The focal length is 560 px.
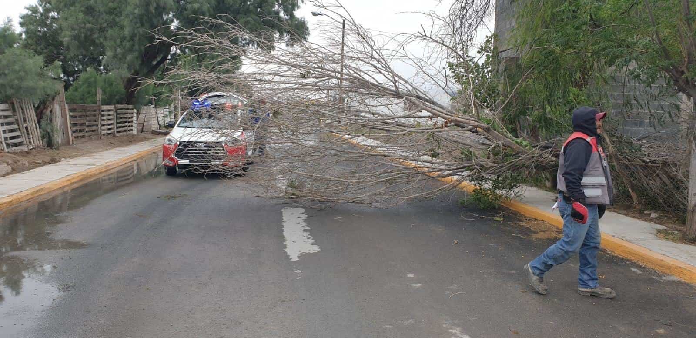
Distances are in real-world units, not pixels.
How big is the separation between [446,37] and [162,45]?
59.0ft

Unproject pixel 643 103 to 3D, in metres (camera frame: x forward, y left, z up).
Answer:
(10.13, -5.31, 1.18)

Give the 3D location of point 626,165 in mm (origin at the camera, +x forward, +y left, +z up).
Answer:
(8766, -4333, 54)

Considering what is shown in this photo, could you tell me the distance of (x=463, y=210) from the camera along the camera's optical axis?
9227 millimetres

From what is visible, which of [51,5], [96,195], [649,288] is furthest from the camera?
[51,5]

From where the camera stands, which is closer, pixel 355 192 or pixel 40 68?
pixel 355 192

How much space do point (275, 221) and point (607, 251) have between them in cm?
446

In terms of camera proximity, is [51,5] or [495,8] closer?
[495,8]

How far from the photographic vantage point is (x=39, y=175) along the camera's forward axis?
41.4 feet

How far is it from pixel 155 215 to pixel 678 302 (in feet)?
22.7

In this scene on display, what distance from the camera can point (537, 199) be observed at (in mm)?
9914

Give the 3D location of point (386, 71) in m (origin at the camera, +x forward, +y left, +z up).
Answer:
(8.28, -0.57, 1.43)

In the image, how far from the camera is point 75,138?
67.2 feet

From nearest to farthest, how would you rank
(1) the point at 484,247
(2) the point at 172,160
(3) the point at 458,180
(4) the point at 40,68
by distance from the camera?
1. (1) the point at 484,247
2. (3) the point at 458,180
3. (2) the point at 172,160
4. (4) the point at 40,68

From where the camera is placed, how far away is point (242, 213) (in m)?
8.83

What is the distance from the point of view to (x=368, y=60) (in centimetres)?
820

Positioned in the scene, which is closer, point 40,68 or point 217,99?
point 217,99

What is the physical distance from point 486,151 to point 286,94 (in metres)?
3.12

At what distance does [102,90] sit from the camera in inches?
931

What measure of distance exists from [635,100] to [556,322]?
5.48 meters

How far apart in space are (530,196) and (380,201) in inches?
124

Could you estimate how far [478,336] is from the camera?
4.21 m

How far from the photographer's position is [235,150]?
8.96 metres
